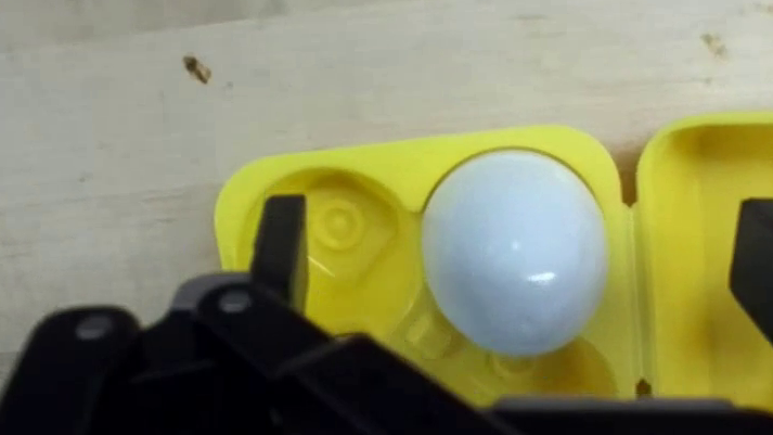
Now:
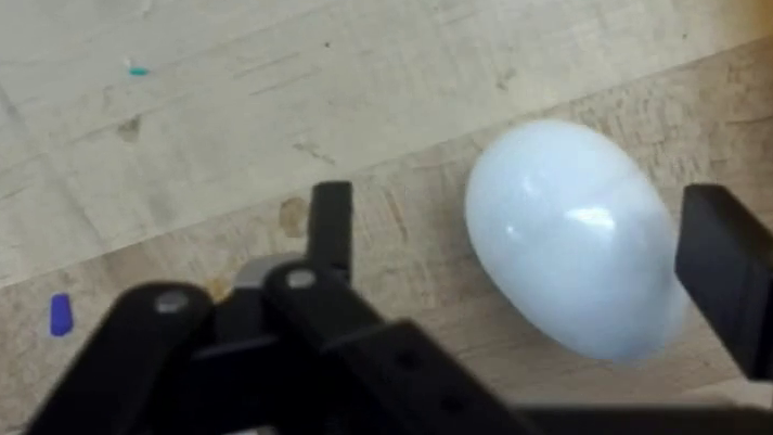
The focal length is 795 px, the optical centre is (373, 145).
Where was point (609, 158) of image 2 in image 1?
hidden
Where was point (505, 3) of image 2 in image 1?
[58, 252]
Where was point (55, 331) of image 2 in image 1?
out of view
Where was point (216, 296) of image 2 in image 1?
out of view
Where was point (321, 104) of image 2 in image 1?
out of view
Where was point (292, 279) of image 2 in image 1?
on the gripper
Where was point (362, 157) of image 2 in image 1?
out of view
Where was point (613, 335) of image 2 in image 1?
out of view
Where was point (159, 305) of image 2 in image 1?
on the gripper
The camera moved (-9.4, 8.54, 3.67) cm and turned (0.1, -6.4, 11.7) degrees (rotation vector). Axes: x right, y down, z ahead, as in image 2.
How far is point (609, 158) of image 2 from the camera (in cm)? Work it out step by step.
Same point in image 1: hidden, so can't triangulate
Depth ≈ 19.0 cm
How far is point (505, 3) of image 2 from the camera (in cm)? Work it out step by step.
Same point in image 1: (58, 252)
Lens distortion: small
With the camera's turn undone = (58, 252) rotated by (-0.1, 6.4, -11.7) degrees = (183, 300)
Disparity in x = 183 - 505 = -322 px
Pixels from centre = 183 - 373 = -190 px
Depth = (focal length · move right - pixels from centre · move ahead) / disparity = (795 · (-9.4) - (-190) · 3.67) / (-322) = (-7473 - (-697.3)) / (-322) = -6775.7 / (-322) = 21.0 cm
